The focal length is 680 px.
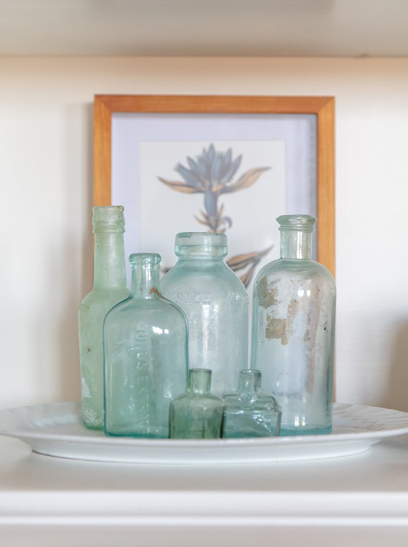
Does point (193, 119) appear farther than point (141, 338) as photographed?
Yes

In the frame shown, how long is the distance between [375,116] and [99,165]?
14.3 inches

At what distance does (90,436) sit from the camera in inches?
24.0

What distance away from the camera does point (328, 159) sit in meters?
0.86

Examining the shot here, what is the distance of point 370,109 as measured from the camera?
89cm

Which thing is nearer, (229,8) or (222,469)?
(222,469)

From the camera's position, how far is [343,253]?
2.90 feet

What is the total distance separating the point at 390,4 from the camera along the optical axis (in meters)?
0.73

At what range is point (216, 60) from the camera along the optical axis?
89 cm

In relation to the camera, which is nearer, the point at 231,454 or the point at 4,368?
the point at 231,454

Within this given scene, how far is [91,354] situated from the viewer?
28.0 inches

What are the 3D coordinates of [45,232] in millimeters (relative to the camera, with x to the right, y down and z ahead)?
(-204, -53, 880)

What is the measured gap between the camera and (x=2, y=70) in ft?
2.90

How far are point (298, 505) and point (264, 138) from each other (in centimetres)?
51

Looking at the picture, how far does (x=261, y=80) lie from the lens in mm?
885

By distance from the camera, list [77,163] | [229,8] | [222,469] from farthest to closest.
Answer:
[77,163] → [229,8] → [222,469]

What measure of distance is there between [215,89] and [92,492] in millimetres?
566

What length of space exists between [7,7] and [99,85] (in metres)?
0.17

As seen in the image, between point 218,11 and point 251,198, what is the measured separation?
0.75 feet

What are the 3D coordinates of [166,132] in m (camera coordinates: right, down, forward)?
(-0.05, -0.18, 0.86)

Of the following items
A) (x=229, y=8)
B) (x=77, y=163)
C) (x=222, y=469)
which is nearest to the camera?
(x=222, y=469)

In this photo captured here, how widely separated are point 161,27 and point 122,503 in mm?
539

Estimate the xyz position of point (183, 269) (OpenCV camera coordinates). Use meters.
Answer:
(-0.02, 0.00, 0.71)
